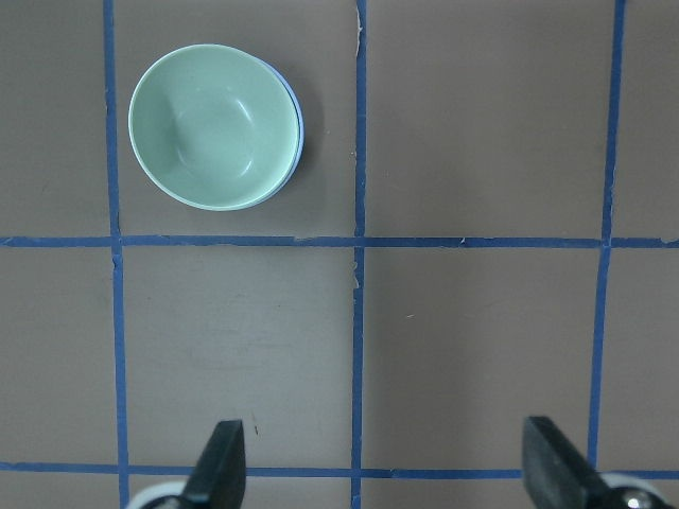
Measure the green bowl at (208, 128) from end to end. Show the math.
Physical size: about 14.3 cm
Opposite edges: (128, 127), (302, 127)
Size in the image = 302 - 128 = 174 px
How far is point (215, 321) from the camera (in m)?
0.49
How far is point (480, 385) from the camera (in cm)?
49.4
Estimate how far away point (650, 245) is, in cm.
47.9
